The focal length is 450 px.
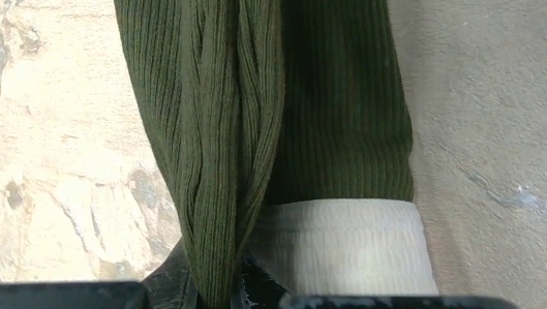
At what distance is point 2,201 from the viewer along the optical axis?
20.9 centimetres

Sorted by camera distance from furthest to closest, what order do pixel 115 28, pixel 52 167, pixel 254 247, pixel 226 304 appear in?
pixel 52 167 → pixel 115 28 → pixel 254 247 → pixel 226 304

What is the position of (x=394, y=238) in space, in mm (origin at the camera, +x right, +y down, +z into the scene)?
(31, 21, 122)

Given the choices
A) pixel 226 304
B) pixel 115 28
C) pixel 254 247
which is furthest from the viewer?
pixel 115 28

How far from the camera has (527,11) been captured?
118mm

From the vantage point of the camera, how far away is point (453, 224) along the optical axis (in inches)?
5.18

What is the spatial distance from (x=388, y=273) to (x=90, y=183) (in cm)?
12.5

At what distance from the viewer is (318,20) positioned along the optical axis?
12.4 cm

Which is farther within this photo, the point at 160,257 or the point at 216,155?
the point at 160,257

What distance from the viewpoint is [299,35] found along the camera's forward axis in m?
0.12

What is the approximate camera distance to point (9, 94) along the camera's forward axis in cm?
19.7

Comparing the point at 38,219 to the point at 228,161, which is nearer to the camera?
the point at 228,161

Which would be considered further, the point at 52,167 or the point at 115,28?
the point at 52,167

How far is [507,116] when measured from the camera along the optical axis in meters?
0.12

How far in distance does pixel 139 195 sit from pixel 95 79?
5.1 cm

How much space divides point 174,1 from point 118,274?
123 millimetres

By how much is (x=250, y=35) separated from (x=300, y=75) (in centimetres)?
3.2

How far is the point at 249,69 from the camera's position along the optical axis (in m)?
0.09

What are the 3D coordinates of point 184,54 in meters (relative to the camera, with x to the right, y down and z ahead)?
(-0.020, -0.023, 0.100)

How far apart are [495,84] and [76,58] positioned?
0.499ft

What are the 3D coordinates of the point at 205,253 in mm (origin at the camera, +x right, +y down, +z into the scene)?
(-14, 21, 94)

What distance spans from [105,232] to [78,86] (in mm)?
62

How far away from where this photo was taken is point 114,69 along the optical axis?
171 mm
